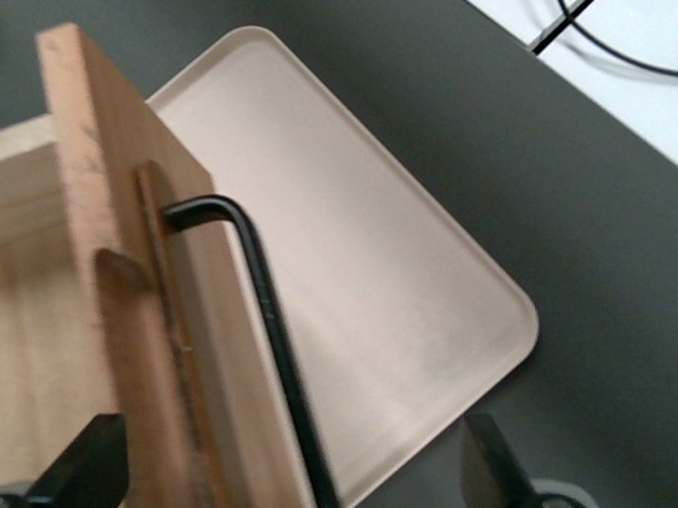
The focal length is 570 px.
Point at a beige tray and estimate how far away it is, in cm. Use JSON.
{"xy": [390, 301], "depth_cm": 45.4}
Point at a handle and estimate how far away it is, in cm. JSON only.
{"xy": [284, 349], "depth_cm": 19.3}
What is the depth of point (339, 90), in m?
0.508
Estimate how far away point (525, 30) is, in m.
0.507
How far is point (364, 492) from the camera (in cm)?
42.2
